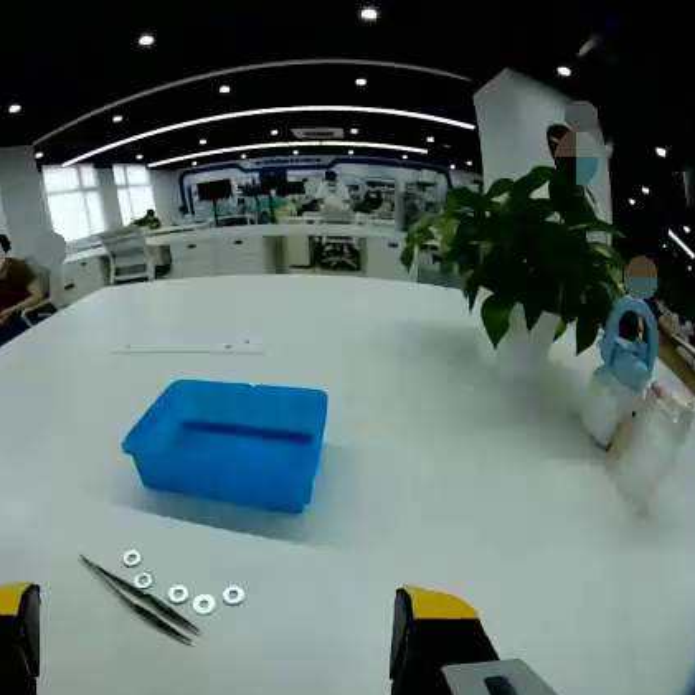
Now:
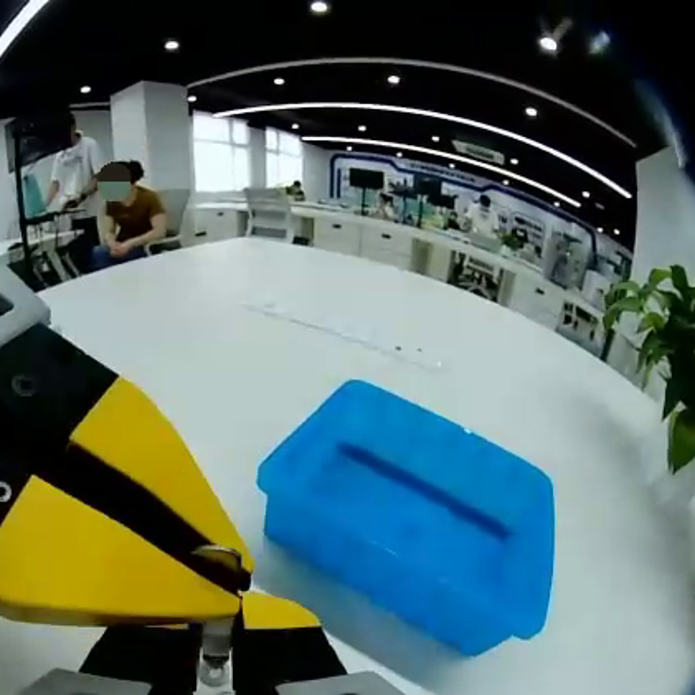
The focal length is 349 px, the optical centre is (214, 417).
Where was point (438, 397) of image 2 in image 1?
[261, 369]
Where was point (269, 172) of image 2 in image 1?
[123, 208]
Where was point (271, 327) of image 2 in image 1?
[130, 360]
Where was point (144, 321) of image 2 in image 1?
[36, 384]
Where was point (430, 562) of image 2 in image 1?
[254, 472]
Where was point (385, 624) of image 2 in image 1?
[229, 515]
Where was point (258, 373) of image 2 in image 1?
[123, 396]
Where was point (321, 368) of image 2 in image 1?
[168, 379]
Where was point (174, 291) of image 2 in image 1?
[54, 353]
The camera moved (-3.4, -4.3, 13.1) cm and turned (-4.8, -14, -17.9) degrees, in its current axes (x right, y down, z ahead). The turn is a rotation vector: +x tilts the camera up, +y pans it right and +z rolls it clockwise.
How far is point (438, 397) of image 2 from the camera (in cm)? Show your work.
In image 1: (261, 369)
Lens distortion: too large to triangulate
Depth: about 31.2 cm
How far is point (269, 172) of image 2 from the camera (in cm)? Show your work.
In image 1: (123, 208)
Lens distortion: too large to triangulate
Depth: about 461.5 cm
